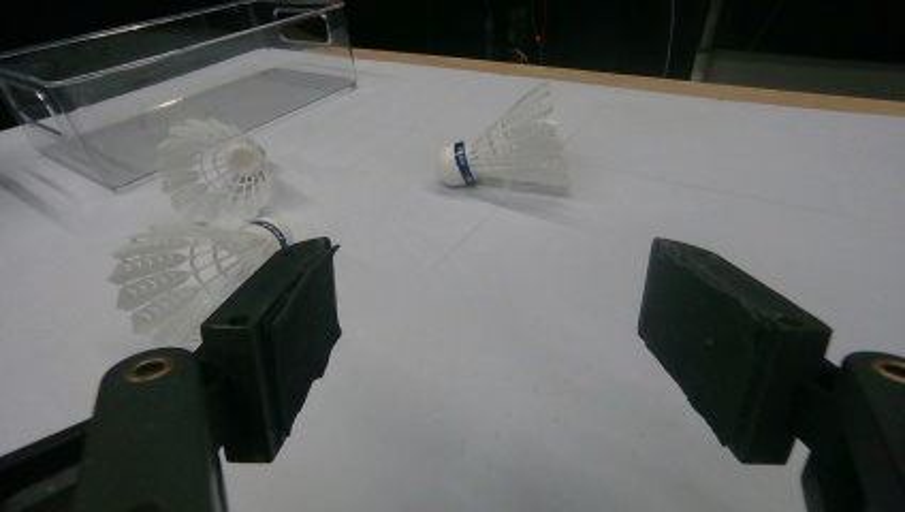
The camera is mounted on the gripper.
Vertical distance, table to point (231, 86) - 0.042 m.
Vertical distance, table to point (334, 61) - 0.032 m.
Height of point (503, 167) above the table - 0.019 m.
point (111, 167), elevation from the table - 0.018 m.
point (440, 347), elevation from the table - 0.000 m.
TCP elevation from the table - 0.069 m.
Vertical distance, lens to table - 0.144 m.
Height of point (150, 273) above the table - 0.030 m.
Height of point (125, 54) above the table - 0.059 m.
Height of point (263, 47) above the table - 0.063 m.
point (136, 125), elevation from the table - 0.039 m.
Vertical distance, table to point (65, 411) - 0.000 m.
